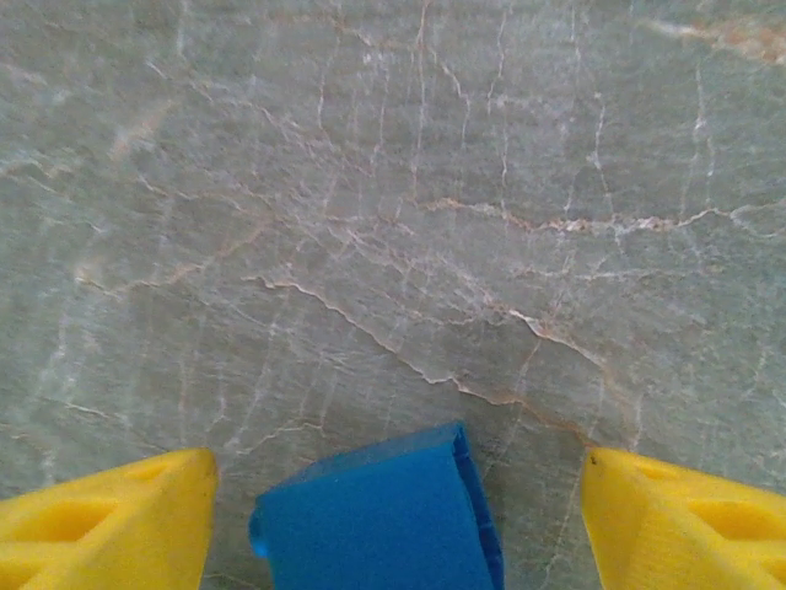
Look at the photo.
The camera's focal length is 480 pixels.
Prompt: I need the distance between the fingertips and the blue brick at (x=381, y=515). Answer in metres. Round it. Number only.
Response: 0.01

